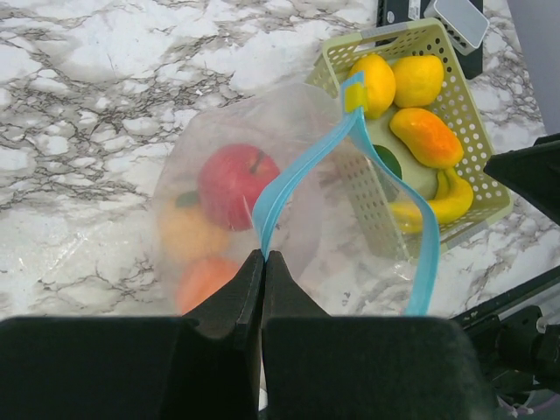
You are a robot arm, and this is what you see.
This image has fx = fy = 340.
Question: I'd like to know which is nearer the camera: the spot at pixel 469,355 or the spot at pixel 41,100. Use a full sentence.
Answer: Between the spot at pixel 41,100 and the spot at pixel 469,355, the nearer to the camera turns out to be the spot at pixel 469,355.

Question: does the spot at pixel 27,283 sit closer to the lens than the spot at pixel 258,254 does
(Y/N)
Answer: N

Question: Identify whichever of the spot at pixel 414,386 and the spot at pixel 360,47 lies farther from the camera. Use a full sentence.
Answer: Looking at the spot at pixel 414,386 and the spot at pixel 360,47, the one further back is the spot at pixel 360,47.

